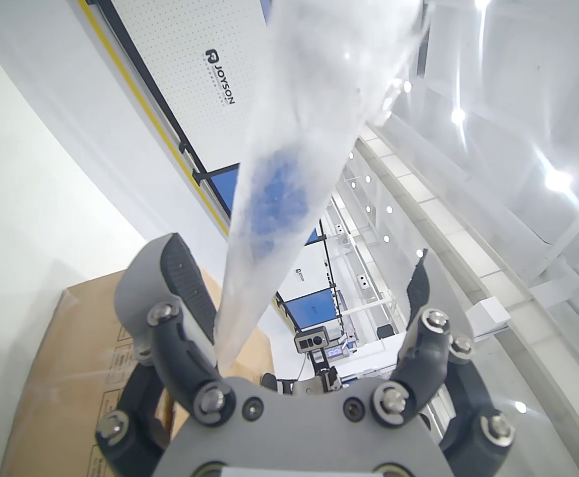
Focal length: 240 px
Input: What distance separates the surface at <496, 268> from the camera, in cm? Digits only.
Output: 507.6
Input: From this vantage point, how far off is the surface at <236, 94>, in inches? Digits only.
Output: 77.7
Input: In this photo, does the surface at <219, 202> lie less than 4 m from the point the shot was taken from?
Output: yes
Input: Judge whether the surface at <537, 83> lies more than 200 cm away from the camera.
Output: yes
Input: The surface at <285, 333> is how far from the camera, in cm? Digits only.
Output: 412.6
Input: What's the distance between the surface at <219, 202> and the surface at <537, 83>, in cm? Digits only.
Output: 533.0
